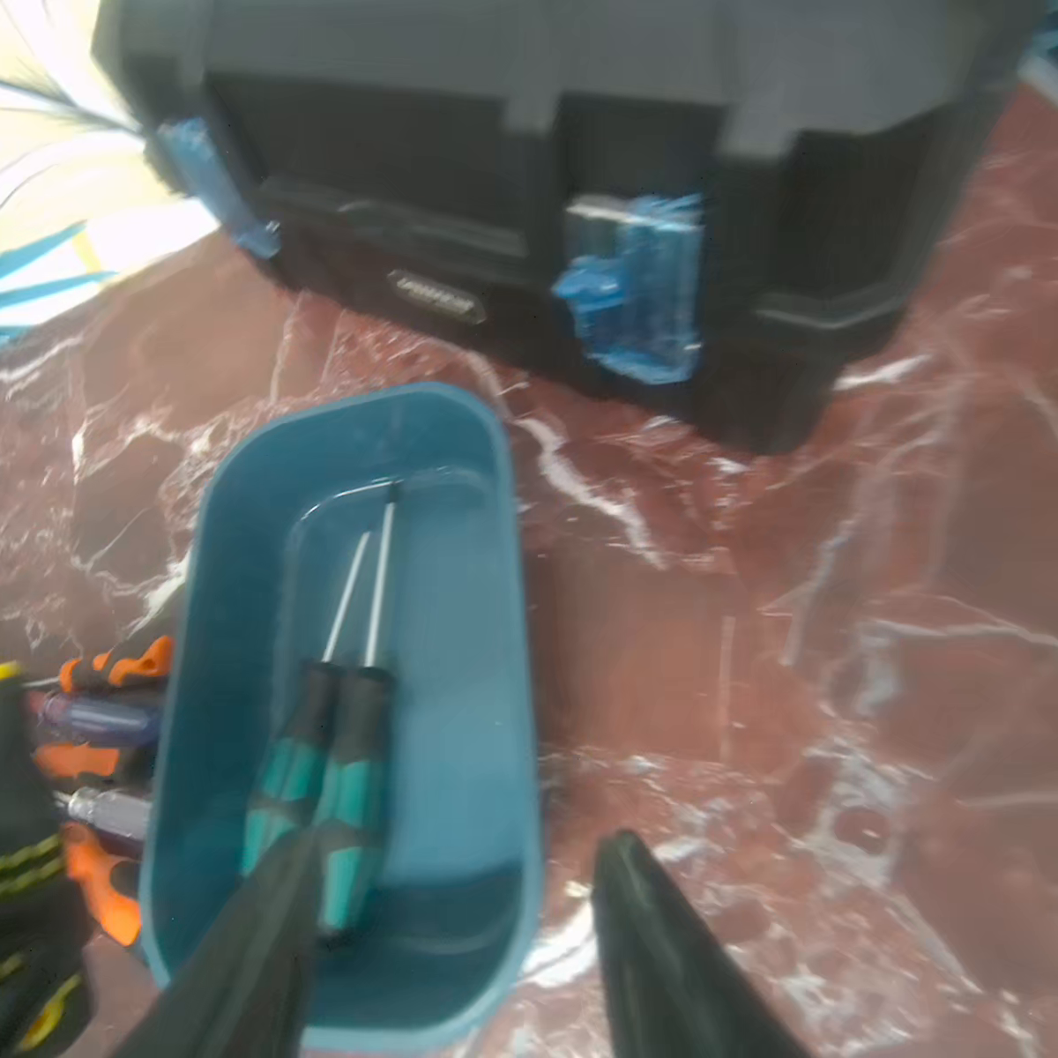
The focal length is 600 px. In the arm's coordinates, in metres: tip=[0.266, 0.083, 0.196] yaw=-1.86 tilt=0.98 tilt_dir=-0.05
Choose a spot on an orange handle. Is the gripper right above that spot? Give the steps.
Orange handle: pixel (106, 875)
Where the gripper would land: (599, 855)
Gap right in the image ≈ -0.237 m
Gap up in the image ≈ -0.011 m
Image right, in the arm's axes = (cos(yaw), sin(yaw)) = (cos(-1.86), sin(-1.86)) = (-0.285, -0.958)
Image up, in the arm's axes = (-sin(yaw), cos(yaw)) = (0.958, -0.285)
Move = gap right × image right + gap up × image up = -0.237 × (-0.285, -0.958) + (-0.011) × (0.958, -0.285) = (0.057, 0.230) m
Target = tip + move = (0.266, 0.083) + (0.057, 0.230) = (0.323, 0.313) m
Length of the move = √(0.057² + 0.230²) = 0.237 m
Lined up (within 0.02 m)? 0.237 ≥ 0.02, so no
